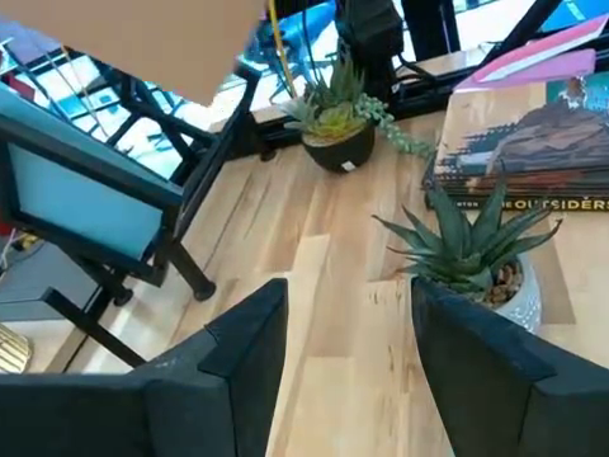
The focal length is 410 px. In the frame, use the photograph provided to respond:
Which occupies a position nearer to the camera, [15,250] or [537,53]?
[537,53]

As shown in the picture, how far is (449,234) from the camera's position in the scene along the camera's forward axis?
0.995ft

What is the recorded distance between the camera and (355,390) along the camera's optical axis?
34.3cm

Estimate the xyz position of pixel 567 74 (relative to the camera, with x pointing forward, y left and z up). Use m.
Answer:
(0.478, -0.310, 0.181)

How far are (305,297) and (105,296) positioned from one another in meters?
0.296

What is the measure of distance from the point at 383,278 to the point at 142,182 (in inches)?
10.10

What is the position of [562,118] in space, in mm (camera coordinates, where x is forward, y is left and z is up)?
(426, -271, 115)

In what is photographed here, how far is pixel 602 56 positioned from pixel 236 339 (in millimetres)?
644

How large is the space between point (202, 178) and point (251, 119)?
0.160m

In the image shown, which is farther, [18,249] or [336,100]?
[18,249]

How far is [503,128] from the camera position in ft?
1.479

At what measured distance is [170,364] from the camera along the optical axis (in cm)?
6.2

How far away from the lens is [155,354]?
0.465 m

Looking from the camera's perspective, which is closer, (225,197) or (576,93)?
(576,93)

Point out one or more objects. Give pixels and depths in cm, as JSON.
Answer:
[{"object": "small trailing succulent", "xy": [335, 121], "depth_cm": 54.2}, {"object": "potted spiky plant", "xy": [471, 248], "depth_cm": 29.4}]

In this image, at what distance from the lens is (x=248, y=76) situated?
69.5cm

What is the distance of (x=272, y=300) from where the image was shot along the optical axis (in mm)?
94

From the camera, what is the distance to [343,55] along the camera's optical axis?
0.557m
